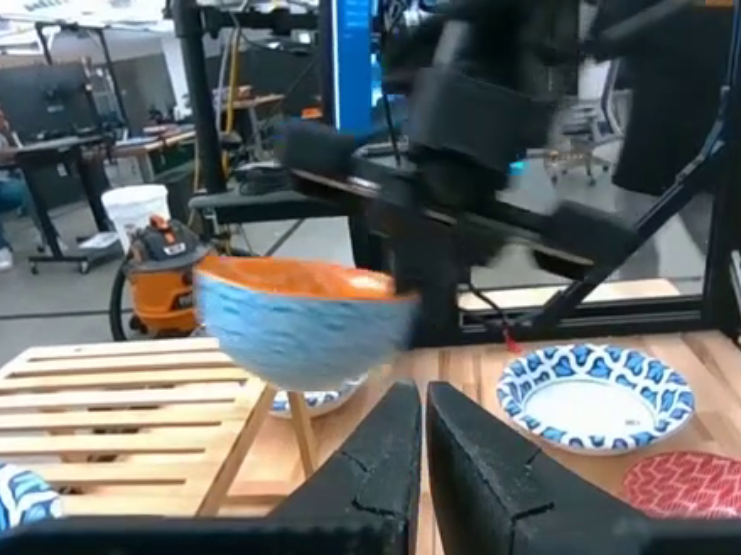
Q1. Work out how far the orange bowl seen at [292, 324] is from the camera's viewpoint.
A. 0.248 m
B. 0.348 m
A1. A. 0.248 m

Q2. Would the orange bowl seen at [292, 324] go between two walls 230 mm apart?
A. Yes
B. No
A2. A. Yes

